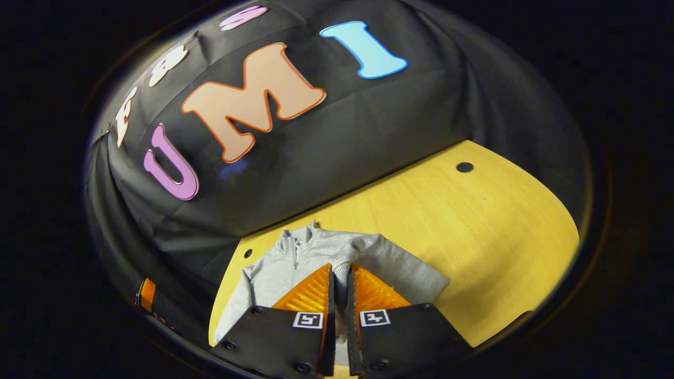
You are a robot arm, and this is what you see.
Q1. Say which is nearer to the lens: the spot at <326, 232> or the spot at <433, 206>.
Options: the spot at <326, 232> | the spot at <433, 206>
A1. the spot at <433, 206>

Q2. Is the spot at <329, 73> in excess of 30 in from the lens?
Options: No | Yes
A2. No

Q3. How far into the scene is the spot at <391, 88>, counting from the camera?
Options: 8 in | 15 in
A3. 15 in

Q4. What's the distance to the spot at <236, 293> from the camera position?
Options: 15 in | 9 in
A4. 15 in

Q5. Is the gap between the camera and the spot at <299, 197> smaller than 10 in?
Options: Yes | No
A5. No

